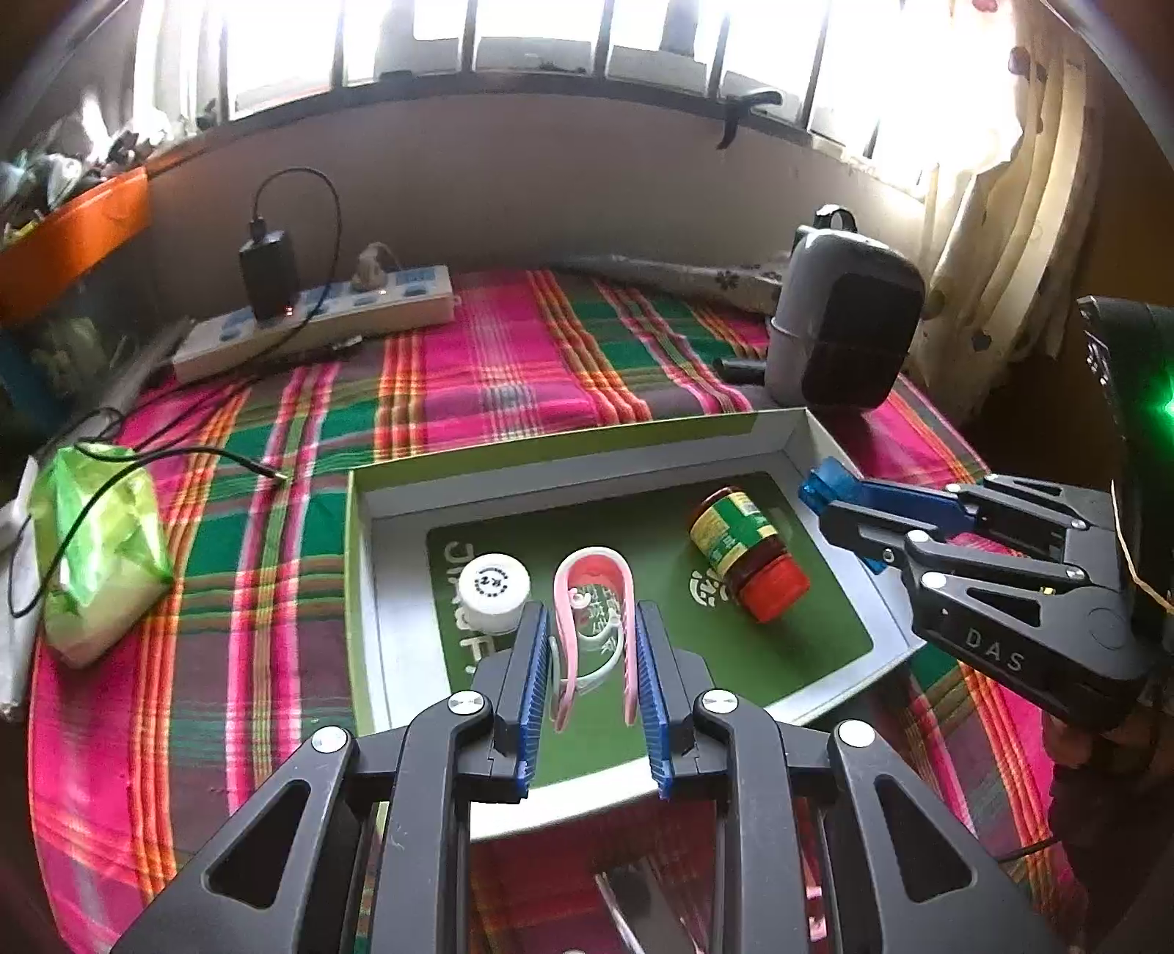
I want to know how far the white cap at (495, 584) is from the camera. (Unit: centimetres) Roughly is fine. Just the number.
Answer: 16
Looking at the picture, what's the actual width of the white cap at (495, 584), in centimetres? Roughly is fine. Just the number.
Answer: 3
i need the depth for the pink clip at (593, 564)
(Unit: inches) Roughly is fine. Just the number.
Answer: 5
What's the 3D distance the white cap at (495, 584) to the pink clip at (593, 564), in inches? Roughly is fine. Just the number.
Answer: 2
